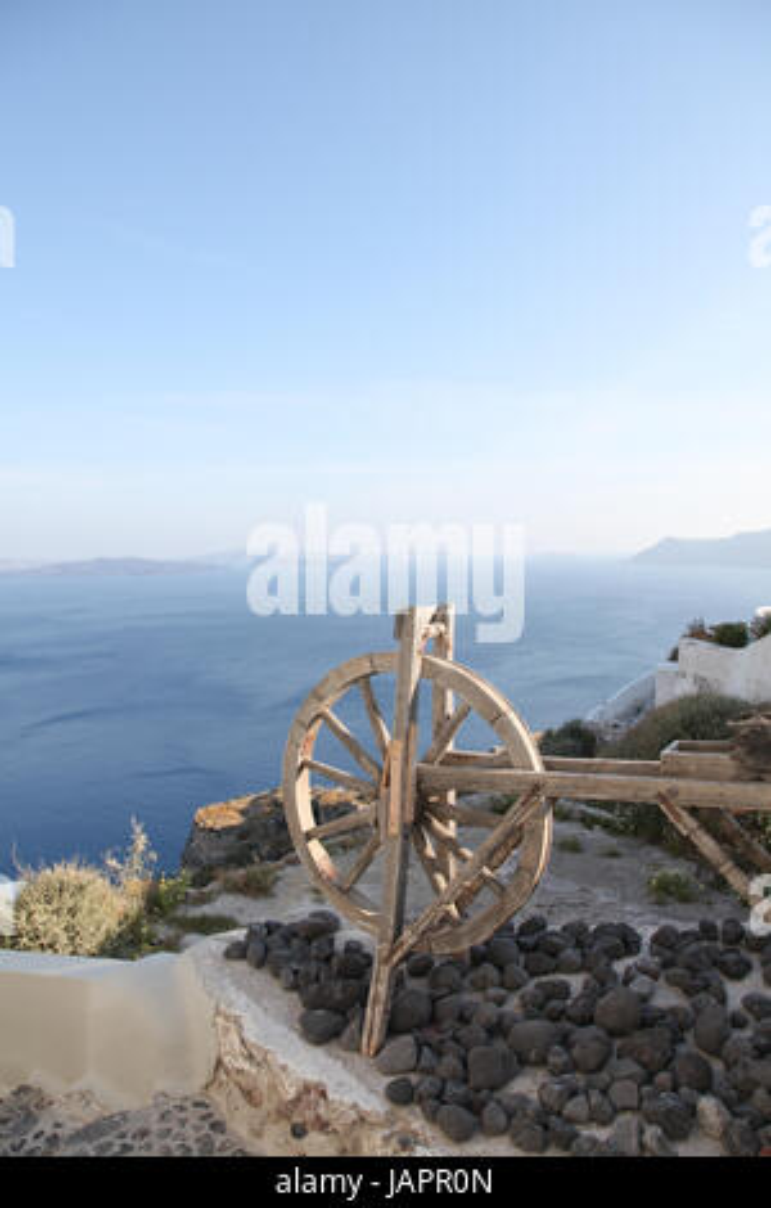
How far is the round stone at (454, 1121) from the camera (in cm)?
407.0
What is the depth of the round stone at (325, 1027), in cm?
488.3
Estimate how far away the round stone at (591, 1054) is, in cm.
444.5
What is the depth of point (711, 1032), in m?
4.523
